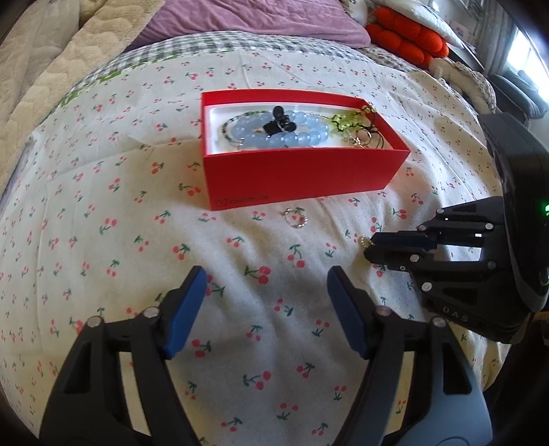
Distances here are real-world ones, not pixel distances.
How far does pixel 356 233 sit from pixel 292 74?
0.288 m

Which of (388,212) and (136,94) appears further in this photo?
(136,94)

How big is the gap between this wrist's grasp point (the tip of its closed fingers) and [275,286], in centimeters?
1.6

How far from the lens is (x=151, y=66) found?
0.230m

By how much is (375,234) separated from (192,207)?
0.491 ft

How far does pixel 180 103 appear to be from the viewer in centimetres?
21.4

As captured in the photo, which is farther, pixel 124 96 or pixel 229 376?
pixel 124 96

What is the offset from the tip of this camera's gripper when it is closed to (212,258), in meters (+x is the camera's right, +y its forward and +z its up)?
(-0.035, 0.006, 0.007)

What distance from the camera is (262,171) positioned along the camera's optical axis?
0.138 m

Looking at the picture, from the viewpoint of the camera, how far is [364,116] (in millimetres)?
195

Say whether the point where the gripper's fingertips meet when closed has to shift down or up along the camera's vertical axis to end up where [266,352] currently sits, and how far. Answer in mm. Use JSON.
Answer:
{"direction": "down", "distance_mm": 49}

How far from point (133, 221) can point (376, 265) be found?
0.645 ft

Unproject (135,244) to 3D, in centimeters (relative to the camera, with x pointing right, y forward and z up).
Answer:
(-9.4, 13.3, -2.1)

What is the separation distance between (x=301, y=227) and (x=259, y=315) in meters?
0.073

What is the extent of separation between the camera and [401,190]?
19.6cm

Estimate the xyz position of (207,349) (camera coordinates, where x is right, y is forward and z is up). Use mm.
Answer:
(-35, 106, -80)

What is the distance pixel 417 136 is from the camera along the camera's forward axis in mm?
271

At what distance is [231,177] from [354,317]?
0.109 meters

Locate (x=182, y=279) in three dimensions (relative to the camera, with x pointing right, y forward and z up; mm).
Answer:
(-54, 127, -41)

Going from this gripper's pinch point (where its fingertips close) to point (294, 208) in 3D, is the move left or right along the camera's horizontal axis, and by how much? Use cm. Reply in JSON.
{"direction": "right", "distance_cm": 2.4}

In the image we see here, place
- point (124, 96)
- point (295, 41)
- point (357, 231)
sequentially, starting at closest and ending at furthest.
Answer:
point (357, 231) < point (124, 96) < point (295, 41)

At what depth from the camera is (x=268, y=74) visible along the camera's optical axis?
0.285 m

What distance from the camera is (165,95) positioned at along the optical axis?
24.0cm

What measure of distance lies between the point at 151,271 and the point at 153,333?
0.074 meters

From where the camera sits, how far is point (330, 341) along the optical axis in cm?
12.0

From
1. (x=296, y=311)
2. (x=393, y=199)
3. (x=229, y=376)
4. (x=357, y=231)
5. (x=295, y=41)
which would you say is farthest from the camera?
(x=295, y=41)

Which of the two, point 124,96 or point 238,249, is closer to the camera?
point 238,249
